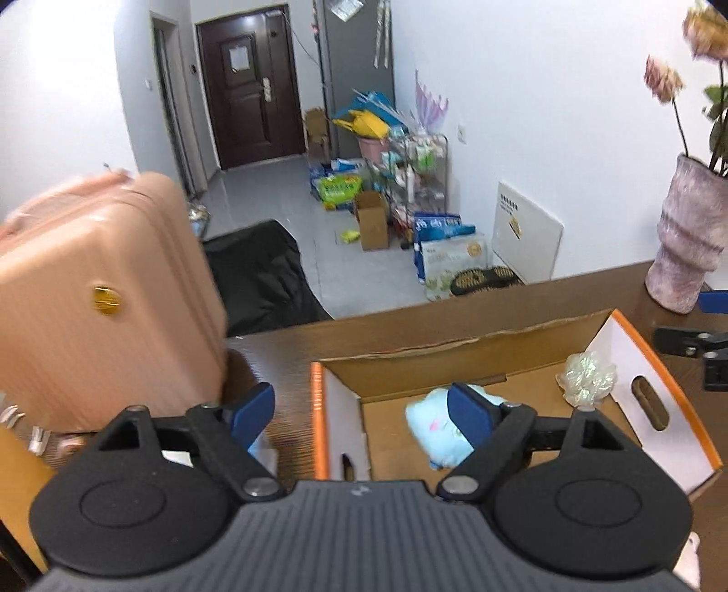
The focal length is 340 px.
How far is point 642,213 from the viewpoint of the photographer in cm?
61.2

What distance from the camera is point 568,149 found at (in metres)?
0.83

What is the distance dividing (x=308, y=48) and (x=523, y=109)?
3512 mm

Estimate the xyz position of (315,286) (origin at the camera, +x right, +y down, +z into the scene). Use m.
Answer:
(-0.257, -0.096, 1.813)

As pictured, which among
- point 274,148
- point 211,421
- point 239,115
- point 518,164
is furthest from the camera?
point 274,148

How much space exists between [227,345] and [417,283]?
1.41 meters

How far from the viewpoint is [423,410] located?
0.925ft

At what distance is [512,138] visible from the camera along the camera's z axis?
1109mm

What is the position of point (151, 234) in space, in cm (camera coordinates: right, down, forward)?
(-16.0, -5.2, 21.7)

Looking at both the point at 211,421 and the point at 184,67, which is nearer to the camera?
the point at 211,421

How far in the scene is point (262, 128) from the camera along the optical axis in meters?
3.78

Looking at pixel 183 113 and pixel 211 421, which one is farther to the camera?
pixel 183 113

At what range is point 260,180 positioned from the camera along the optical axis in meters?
3.43

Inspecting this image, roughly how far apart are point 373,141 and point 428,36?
2.881 ft

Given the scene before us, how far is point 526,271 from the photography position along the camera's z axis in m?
1.20

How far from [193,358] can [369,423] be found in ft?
0.57

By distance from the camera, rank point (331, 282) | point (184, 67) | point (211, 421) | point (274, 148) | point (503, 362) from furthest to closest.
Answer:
point (274, 148) → point (184, 67) → point (331, 282) → point (503, 362) → point (211, 421)

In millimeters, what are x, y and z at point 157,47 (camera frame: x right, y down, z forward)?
(-1913, -2381, 2030)

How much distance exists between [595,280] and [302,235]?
2032mm

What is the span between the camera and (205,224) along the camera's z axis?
2.53 m

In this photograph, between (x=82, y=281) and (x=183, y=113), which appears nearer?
(x=82, y=281)

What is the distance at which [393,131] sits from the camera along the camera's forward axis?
6.286 feet

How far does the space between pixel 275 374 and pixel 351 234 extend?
5.956 ft
